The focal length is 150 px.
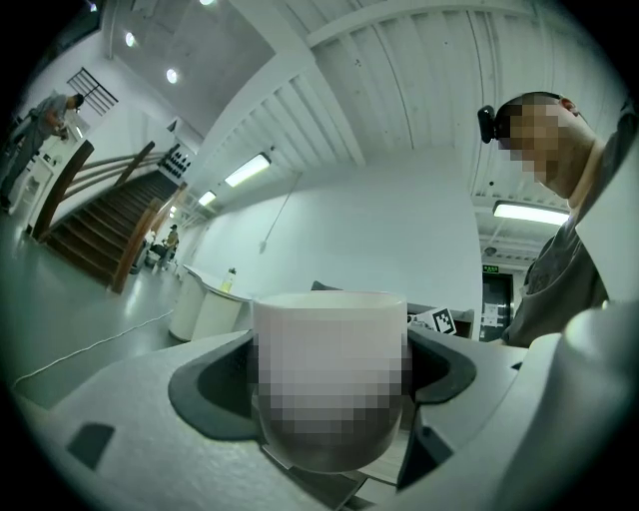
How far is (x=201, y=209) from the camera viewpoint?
4.048 m

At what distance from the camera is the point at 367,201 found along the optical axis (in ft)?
4.039

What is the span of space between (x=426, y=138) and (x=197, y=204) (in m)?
5.686

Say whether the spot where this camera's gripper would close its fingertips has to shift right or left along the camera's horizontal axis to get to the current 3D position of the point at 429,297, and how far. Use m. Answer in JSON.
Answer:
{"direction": "right", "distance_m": 0.573}

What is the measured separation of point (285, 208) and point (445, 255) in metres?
1.752

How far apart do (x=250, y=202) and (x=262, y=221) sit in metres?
1.012

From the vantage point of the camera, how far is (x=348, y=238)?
1.161m

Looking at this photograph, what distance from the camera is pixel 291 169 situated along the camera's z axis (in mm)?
2106

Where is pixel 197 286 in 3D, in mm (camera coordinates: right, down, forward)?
(-1254, 312, 1230)

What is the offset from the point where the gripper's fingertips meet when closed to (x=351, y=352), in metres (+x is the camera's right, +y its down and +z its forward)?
(0.006, -0.007, -0.045)

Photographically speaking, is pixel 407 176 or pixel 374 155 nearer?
pixel 407 176

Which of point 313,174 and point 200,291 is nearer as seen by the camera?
point 200,291

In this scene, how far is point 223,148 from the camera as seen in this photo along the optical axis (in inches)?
76.15

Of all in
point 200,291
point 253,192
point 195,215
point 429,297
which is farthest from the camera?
point 195,215

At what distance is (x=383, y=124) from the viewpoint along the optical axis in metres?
1.147

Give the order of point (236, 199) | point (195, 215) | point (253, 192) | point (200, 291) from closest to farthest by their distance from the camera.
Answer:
point (200, 291) < point (253, 192) < point (236, 199) < point (195, 215)

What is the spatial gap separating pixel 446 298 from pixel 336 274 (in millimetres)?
703

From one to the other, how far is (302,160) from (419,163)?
149.6 centimetres

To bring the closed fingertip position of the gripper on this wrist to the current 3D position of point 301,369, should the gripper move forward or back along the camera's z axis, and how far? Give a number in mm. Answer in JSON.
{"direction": "back", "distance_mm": 46}

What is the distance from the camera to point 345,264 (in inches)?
42.24

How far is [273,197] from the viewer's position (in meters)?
2.213

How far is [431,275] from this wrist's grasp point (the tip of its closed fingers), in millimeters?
886

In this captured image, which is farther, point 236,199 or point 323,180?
point 236,199

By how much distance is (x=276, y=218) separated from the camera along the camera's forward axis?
1860mm

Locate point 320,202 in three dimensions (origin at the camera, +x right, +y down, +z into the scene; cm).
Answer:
(-2.3, -56.7, 153.9)

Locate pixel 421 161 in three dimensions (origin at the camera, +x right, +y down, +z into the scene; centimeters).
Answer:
(91.7, -88.2, 112.1)

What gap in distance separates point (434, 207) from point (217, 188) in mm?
4338
